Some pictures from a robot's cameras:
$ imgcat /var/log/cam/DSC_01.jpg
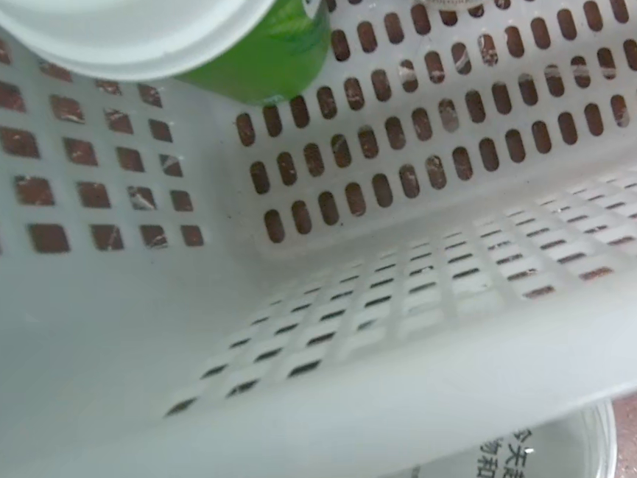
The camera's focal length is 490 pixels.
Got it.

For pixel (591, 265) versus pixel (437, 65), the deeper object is pixel (437, 65).
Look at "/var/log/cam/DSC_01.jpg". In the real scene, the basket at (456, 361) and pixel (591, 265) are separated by 3 cm, point to point.
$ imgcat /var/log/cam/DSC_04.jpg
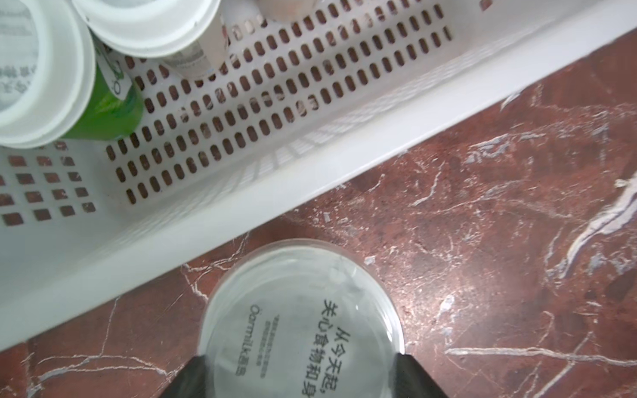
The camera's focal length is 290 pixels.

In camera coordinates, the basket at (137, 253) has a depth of 10 cm.
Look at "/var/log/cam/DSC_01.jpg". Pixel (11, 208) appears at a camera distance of 13 cm.
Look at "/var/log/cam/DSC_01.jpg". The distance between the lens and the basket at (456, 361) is 7 cm.
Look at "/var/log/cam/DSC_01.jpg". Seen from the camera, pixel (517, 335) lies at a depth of 7 cm.
